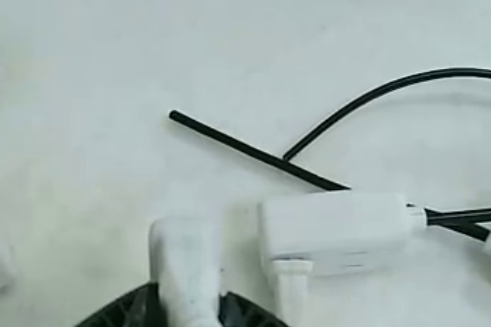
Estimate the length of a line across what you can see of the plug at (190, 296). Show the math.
Real size ≈ 1.2 cm
Opposite edges: (160, 298), (219, 296)
Apparent size = √((219 − 160)² + (298 − 296)²) = 59 px
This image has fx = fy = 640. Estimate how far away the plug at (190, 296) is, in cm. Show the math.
Depth = focal length × real size / apparent size = 640 × 1.2 / 59 = 13.0 cm
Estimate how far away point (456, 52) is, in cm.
28.9
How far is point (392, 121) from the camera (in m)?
0.270
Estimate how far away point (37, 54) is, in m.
0.304
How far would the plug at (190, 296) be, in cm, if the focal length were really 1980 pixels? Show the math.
Depth = focal length × real size / apparent size = 1980 × 1.2 / 59 = 40.3 cm
